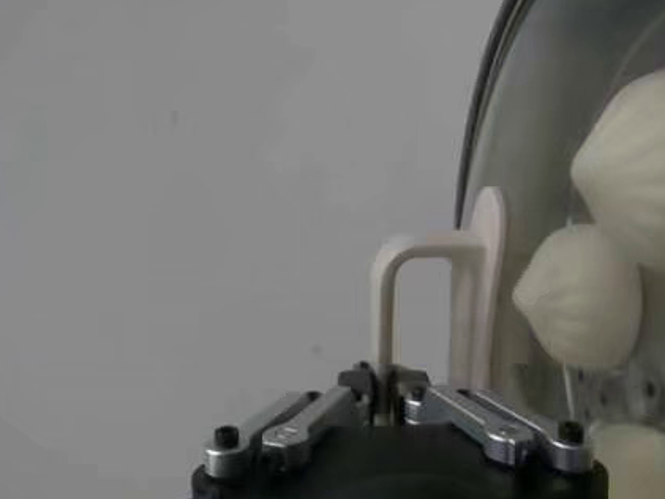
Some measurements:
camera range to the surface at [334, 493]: 0.137m
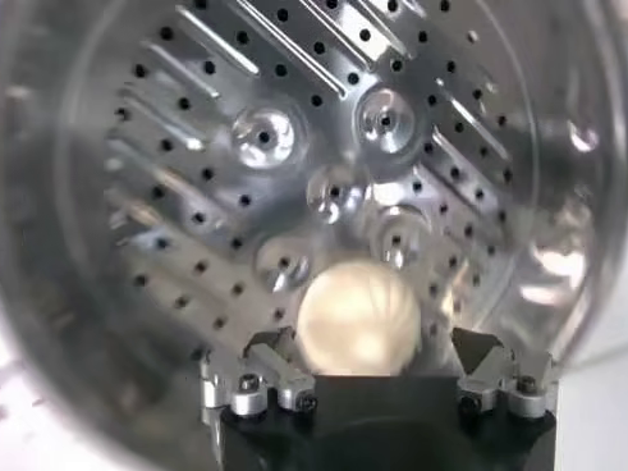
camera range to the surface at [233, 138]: 0.276m
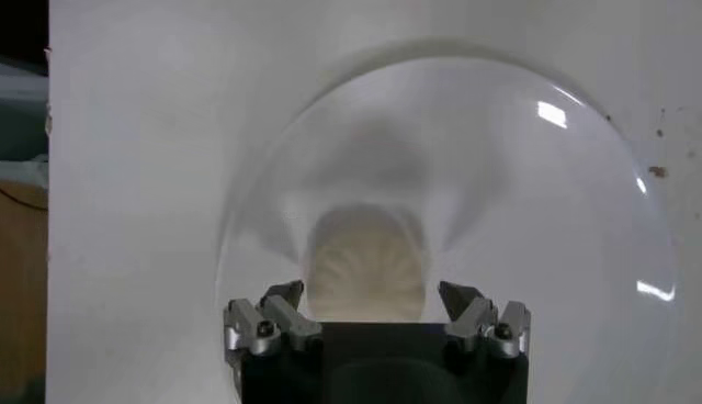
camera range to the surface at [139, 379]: 0.251m
